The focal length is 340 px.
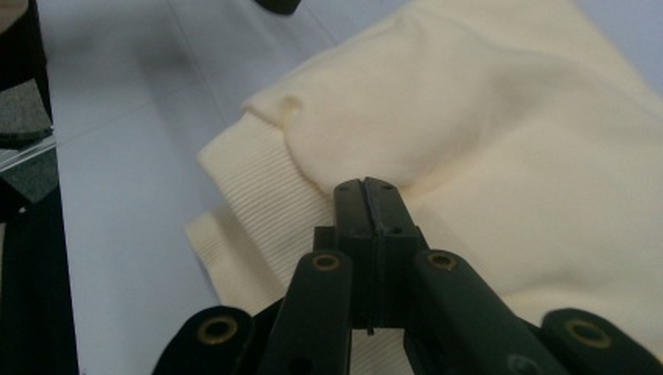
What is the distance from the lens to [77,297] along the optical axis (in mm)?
175

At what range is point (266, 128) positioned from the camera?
13.7cm

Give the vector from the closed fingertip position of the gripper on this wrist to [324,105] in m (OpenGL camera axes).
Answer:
(-0.011, 0.039, -0.021)

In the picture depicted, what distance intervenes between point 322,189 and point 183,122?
0.143m

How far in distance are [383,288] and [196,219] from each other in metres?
0.127

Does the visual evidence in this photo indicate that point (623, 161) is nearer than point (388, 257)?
No

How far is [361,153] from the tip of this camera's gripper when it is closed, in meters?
0.025

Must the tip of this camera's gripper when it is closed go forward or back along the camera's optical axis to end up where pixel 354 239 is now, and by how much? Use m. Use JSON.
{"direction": "back", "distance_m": 0.033}

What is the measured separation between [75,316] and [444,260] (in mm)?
190

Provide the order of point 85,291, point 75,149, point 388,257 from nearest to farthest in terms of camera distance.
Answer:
point 388,257
point 85,291
point 75,149

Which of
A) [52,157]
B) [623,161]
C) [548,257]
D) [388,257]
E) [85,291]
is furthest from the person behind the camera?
[52,157]

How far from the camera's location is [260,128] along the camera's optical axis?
13.7 cm

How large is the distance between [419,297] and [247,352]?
3.3 centimetres

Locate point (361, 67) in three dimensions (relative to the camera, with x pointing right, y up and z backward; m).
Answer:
(0.013, 0.052, -0.147)

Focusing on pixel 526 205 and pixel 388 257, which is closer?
pixel 388 257

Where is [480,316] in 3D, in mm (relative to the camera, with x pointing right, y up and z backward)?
(24, -21, -55)

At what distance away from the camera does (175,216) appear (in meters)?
0.190

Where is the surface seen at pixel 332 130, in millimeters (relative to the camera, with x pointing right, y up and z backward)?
(1, 22, -130)

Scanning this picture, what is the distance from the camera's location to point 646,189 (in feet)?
0.479

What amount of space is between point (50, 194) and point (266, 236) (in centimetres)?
30.9

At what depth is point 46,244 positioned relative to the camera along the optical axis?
0.900 ft

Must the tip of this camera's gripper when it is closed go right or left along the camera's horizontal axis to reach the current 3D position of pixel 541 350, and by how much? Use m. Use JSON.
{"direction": "right", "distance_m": 0.021}

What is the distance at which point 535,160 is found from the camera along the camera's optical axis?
0.514 ft

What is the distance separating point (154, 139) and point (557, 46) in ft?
0.794

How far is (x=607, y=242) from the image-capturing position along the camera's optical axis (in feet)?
0.439

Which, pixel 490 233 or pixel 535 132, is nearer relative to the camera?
pixel 490 233

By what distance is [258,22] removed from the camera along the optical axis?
0.256 meters
